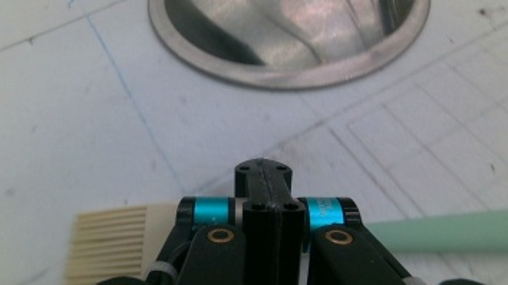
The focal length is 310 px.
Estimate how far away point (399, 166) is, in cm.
11.9
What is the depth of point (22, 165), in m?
0.133
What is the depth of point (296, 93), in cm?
13.9
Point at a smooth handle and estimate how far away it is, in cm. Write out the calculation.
Location: (455, 231)
Opposite edges: (450, 215), (450, 251)
Size in the image = 251 − 215 = 36 px
Physical size ≈ 1.3 cm
Depth = focal length × physical size / size in the image = 310 × 1.3 / 36 = 11.2 cm
